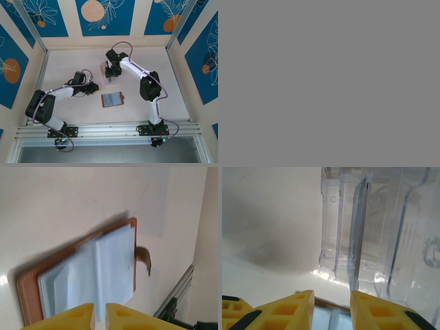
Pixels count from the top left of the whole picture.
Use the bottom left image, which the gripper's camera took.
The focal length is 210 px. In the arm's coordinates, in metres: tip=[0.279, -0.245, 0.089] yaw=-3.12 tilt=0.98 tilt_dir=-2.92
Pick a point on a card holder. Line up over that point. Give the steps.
Card holder: at (85, 273)
Going straight down, the gripper lands at: (4, 271)
Offset right in the image ≈ 0.074 m
Offset up in the image ≈ -0.030 m
Image right, in the arm's axes = (cos(yaw), sin(yaw)) = (cos(-3.12), sin(-3.12)) = (-1.000, -0.022)
Image up, in the arm's axes = (-sin(yaw), cos(yaw)) = (0.022, -1.000)
Move = offset right × image right + offset up × image up = 0.074 × (-1.000, -0.022) + (-0.030) × (0.022, -1.000) = (-0.075, 0.028) m
Goal = tip + move = (0.279, -0.245) + (-0.075, 0.028) = (0.204, -0.217) m
Length of the move = √((-0.075)² + 0.028²) = 0.080 m
Already lined up (within 0.02 m)? 0.080 ≥ 0.02, so no
